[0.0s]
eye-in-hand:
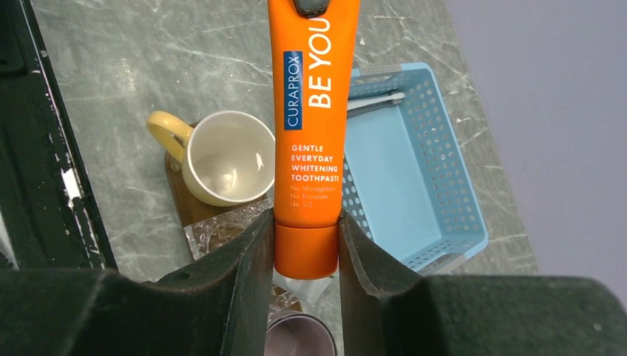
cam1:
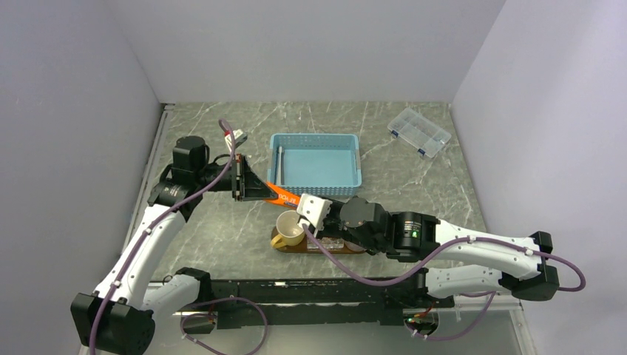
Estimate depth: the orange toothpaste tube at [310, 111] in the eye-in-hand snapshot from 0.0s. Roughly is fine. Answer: Approximately 0.13 m
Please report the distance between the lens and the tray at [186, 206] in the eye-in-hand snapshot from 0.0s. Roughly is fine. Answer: Approximately 0.34 m
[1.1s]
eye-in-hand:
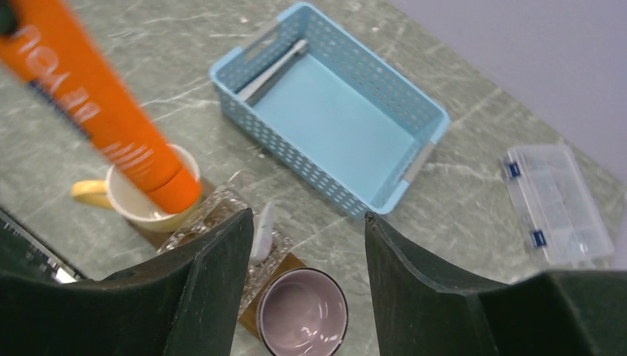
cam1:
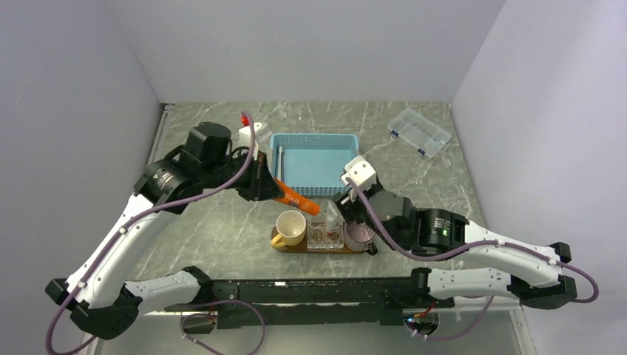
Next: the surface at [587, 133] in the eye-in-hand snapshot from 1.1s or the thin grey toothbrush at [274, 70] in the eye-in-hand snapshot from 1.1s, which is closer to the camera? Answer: The thin grey toothbrush at [274, 70] in the eye-in-hand snapshot from 1.1s
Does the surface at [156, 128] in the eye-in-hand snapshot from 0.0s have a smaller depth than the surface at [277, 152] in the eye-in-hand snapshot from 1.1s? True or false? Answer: True
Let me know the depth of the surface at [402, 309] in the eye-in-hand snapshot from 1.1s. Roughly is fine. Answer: Approximately 0.08 m
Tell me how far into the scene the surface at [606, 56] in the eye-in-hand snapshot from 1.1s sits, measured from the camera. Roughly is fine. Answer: Approximately 0.52 m
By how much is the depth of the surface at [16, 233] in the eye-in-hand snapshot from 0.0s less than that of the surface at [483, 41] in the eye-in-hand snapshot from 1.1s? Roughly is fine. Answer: 0.33 m
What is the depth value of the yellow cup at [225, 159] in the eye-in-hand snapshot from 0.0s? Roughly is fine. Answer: Approximately 0.36 m
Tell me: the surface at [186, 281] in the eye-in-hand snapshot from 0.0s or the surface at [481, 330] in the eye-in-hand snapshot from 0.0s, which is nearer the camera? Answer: The surface at [481, 330] in the eye-in-hand snapshot from 0.0s
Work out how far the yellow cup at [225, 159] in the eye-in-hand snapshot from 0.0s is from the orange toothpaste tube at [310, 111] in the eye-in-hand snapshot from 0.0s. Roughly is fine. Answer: Approximately 0.25 m
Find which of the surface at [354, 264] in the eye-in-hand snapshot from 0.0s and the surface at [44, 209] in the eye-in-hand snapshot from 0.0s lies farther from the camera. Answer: The surface at [44, 209] in the eye-in-hand snapshot from 0.0s
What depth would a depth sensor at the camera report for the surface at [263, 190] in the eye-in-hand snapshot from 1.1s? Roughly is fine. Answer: Approximately 0.46 m
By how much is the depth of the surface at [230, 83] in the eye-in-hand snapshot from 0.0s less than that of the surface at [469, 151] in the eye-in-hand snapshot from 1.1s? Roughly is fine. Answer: 0.16 m
